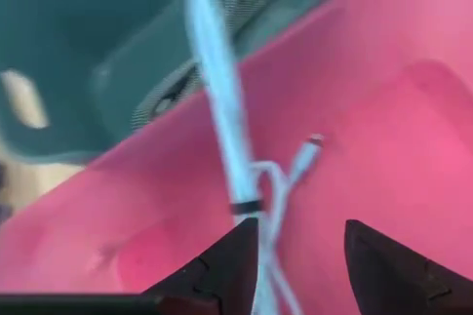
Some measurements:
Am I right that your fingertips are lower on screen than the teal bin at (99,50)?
yes
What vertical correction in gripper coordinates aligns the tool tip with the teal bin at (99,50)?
6.1 cm up
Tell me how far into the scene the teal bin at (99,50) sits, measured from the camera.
roughly 24.1 cm
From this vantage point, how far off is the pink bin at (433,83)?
roughly 16.8 cm
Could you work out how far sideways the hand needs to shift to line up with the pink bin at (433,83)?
7.5 cm to the right
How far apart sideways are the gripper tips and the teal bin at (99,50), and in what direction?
14.3 cm to the left
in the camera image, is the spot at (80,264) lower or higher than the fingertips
lower
